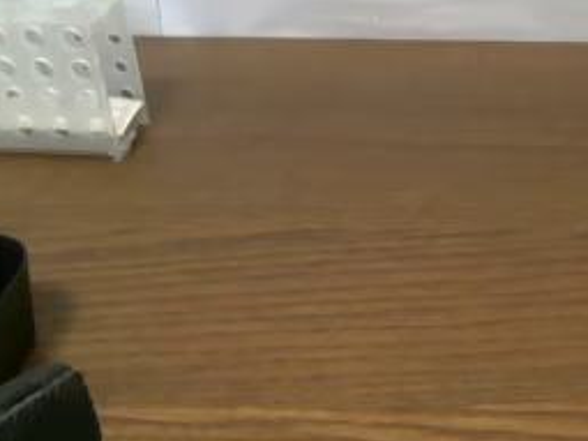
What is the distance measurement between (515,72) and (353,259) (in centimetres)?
25.3

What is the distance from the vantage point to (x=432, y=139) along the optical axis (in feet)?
1.61

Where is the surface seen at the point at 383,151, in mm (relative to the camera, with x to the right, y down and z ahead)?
(59, -44, 481)

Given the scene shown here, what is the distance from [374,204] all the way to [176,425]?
0.17 m

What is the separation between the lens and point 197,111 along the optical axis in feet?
1.78

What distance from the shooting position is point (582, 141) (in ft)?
1.55

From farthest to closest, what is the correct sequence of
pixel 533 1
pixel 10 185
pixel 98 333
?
pixel 533 1
pixel 10 185
pixel 98 333

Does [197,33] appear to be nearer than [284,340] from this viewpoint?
No

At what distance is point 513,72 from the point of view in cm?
56.2

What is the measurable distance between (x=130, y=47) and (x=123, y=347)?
202 millimetres

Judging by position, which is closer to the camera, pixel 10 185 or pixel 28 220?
pixel 28 220

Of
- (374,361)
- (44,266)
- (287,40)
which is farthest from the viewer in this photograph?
(287,40)

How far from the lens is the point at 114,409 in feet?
1.10

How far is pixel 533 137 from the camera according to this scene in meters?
0.48

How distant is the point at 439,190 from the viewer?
44.3 centimetres

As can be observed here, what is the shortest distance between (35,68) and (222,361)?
0.22 meters

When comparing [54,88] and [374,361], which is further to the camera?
[54,88]

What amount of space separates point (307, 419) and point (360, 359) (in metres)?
0.04

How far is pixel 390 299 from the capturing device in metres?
0.37

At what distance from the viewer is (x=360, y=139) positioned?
0.50 m

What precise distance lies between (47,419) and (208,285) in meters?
0.30

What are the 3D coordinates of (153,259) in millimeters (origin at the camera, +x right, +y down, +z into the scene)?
(-69, 20, 415)

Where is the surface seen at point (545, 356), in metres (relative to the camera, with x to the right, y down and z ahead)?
(0.113, 0.062, 0.329)
